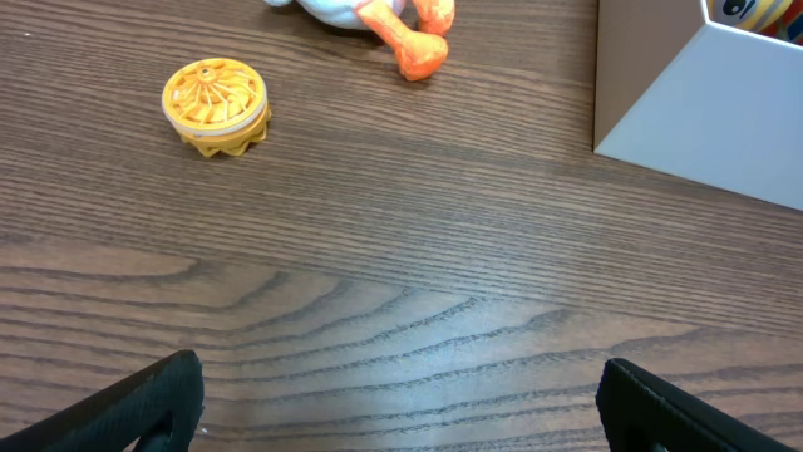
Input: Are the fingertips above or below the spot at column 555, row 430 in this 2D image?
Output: Above
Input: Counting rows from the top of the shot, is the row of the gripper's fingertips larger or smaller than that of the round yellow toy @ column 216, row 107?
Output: Larger
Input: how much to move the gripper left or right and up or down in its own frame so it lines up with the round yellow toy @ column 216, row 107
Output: Left 93 mm, up 37 mm
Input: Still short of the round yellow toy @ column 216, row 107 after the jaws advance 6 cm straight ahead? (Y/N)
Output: Y
